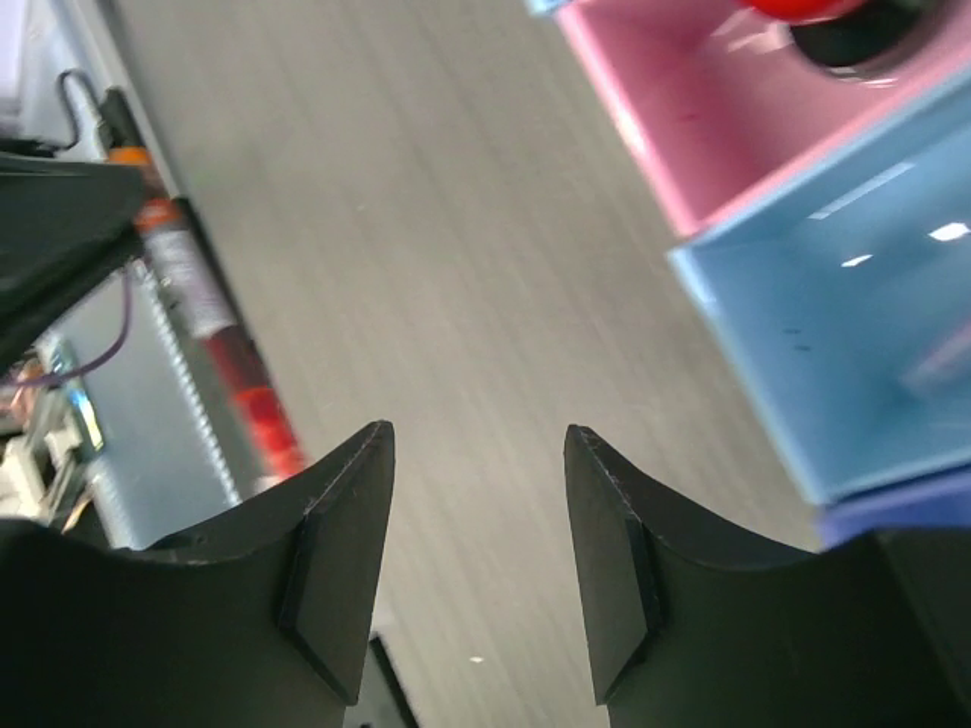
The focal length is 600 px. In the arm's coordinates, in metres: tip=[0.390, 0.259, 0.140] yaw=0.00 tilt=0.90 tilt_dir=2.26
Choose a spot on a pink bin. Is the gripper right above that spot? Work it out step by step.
Pink bin: at (716, 105)
Where the gripper would land: (669, 355)
Offset right in the picture ≈ 0.014 m
Offset up in the picture ≈ 0.094 m
Picture right, in the arm's axes = (cos(yaw), sin(yaw)) = (cos(0.00), sin(0.00)) = (1.000, 0.000)
Picture up, in the arm's axes = (-sin(yaw), cos(yaw)) = (0.000, 1.000)
Move = offset right × picture right + offset up × picture up = 0.014 × (1.000, 0.000) + 0.094 × (0.000, 1.000) = (0.014, 0.094) m
Goal = tip + move = (0.390, 0.259) + (0.014, 0.094) = (0.404, 0.353) m
Length of the move = √(0.014² + 0.094²) = 0.095 m
Lined up (within 0.02 m)? 0.095 ≥ 0.02, so no
